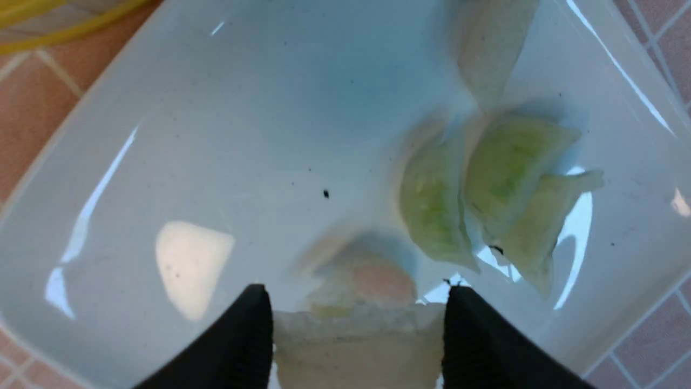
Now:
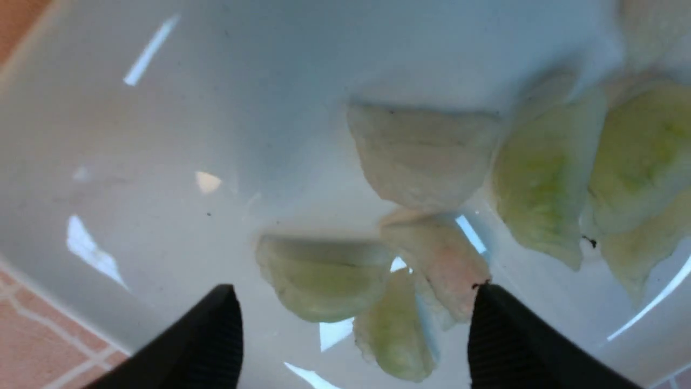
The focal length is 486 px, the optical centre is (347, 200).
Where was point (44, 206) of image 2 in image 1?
[43, 286]
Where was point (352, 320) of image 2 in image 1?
hidden
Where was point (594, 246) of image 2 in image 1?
[501, 253]
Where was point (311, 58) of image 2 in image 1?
[234, 141]
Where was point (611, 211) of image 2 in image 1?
[493, 220]
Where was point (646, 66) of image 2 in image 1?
[489, 107]
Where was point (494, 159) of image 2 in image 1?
[396, 194]
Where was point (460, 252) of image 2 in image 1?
[387, 274]
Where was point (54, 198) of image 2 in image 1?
[50, 278]
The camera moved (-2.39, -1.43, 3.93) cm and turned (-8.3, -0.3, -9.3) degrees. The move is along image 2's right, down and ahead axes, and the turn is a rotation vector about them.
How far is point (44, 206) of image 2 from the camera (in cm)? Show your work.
Match in image 1: (43, 286)
Lens distortion: small
Corrected for the turn = (43, 286) rotated by (8.3, 0.3, 9.3) degrees = (45, 166)
Disparity in y = 166 - 206 = -40 px
Pixels from centre = 166 - 200 = -34 px
Depth = (focal length × move down - pixels from centre × move ahead) / disparity = (486 × (-1.43) - (-34) × 3.93) / (-40) = (-694.98 - (-133.62)) / (-40) = -561.36 / (-40) = 14.0 cm
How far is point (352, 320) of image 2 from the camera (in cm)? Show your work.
Match in image 1: hidden, so can't triangulate
Depth ≈ 18.1 cm
